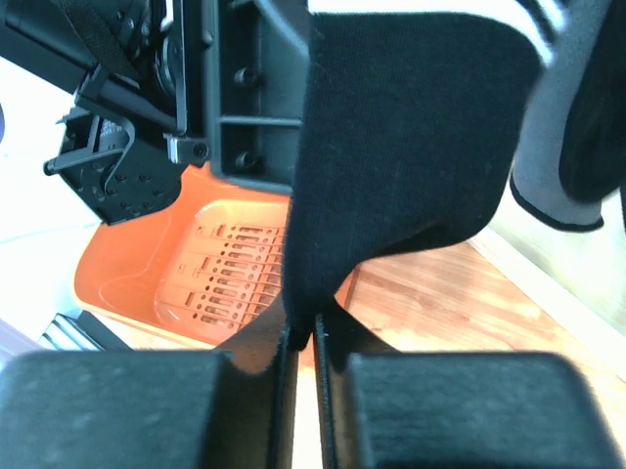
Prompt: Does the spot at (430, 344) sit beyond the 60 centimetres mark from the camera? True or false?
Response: false

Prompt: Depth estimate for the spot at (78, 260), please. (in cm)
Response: Looks like 54 centimetres.

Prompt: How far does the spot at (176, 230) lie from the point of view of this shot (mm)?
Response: About 678 millimetres from the camera.

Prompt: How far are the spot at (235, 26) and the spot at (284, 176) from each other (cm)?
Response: I get 6 centimetres.

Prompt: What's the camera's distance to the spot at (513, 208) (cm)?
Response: Around 47 centimetres.

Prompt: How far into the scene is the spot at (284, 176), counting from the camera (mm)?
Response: It's roughly 142 millimetres from the lens.

